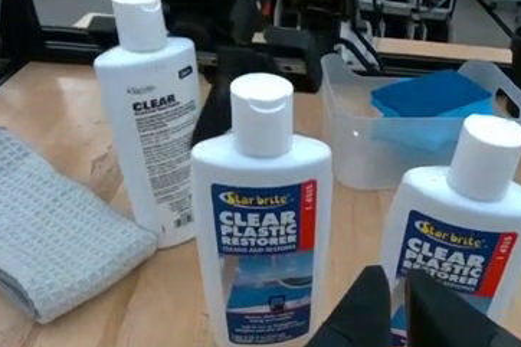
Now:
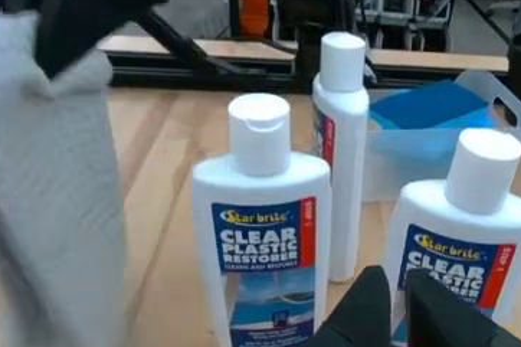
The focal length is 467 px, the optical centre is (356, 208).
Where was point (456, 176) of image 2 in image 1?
[460, 162]
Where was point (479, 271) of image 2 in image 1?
[479, 259]
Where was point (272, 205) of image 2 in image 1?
[273, 187]
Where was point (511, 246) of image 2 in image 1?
[512, 235]
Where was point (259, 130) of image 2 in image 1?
[262, 110]
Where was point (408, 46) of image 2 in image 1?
[410, 36]
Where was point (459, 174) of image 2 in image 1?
[463, 161]
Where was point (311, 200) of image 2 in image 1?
[312, 184]
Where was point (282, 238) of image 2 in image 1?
[282, 221]
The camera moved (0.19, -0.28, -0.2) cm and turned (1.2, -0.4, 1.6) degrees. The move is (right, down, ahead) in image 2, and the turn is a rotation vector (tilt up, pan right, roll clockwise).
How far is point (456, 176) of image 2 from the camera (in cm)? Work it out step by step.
Same point in image 1: (460, 162)
Lens distortion: small
With the camera's turn undone = (460, 162) rotated by (-1.2, 0.4, -1.6) degrees = (462, 169)
Parallax in y = 169 - 176 = -7 px, too small to triangulate
Estimated depth ≈ 19.9 cm
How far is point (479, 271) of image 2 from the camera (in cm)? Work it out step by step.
Same point in image 1: (479, 259)
Lens distortion: small
With the camera's turn undone = (479, 259) rotated by (-1.2, 0.4, -1.6) degrees = (484, 266)
Parallax in x = 484 - 479 = 5 px, too small to triangulate
Estimated depth ≈ 21.8 cm
